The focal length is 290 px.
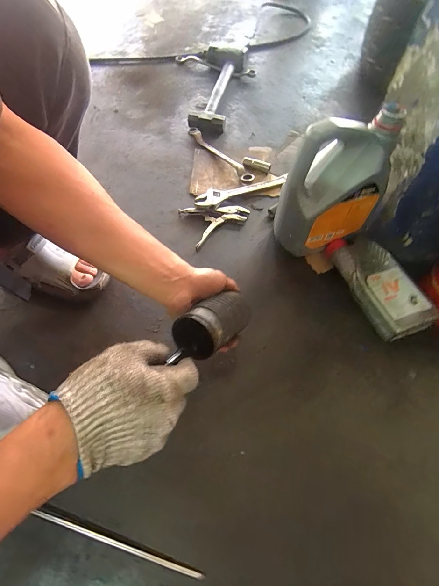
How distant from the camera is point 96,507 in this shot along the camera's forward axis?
454 millimetres

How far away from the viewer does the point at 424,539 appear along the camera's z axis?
1.437 feet

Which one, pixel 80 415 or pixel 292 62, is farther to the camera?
pixel 292 62

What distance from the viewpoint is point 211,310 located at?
372mm

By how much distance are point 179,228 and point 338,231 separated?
1.223 ft

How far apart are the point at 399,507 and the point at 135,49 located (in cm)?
176.3

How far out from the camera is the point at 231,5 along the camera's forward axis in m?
1.416

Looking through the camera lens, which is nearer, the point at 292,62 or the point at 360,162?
the point at 360,162

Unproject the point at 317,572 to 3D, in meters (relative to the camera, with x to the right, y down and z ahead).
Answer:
(0.139, 0.397, 0.425)

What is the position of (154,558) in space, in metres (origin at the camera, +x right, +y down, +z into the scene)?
(-0.092, 0.371, 0.410)

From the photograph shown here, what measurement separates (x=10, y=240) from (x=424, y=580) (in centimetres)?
82.8

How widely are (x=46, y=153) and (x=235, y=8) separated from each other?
171.7 cm

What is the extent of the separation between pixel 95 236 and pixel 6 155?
0.357 ft

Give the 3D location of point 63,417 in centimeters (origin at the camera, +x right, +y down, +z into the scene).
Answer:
(-11.8, 9.4, 21.7)

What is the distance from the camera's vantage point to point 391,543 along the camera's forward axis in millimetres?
438

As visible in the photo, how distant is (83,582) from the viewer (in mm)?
406

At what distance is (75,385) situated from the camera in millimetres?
232

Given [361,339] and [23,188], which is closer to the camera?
[23,188]

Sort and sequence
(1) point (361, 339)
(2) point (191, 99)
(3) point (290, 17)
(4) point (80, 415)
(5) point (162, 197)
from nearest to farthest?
(4) point (80, 415)
(1) point (361, 339)
(5) point (162, 197)
(2) point (191, 99)
(3) point (290, 17)

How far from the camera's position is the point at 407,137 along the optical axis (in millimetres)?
537

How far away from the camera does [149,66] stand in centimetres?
113.4

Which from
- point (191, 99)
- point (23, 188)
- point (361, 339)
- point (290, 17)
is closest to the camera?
point (23, 188)

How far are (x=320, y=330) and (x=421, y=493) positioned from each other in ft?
0.929
